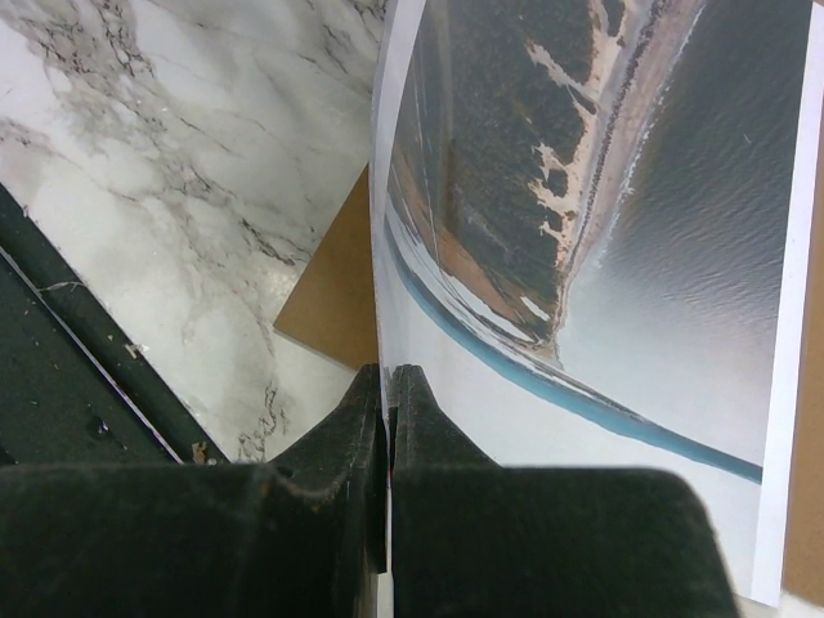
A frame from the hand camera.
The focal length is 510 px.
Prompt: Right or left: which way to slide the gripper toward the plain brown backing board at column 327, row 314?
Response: left

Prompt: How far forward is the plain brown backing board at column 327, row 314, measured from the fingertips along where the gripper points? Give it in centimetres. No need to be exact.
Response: 6

